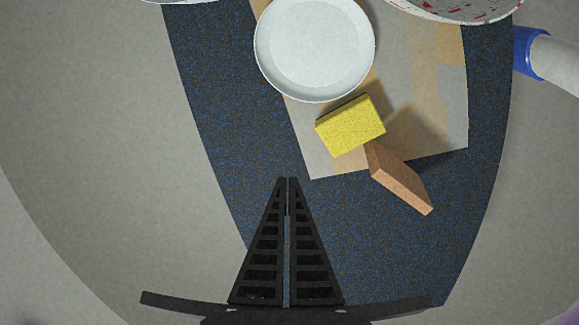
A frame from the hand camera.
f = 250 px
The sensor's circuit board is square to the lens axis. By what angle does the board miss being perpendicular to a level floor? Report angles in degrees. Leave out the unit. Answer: 58
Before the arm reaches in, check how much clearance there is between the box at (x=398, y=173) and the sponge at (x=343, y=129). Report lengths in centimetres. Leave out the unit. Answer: 1.0
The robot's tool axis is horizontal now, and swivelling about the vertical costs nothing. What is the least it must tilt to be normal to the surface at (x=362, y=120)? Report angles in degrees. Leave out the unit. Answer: 90
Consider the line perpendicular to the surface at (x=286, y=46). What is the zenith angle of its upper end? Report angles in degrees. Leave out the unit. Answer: 0
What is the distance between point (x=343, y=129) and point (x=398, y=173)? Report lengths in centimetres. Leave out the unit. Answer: 10.2
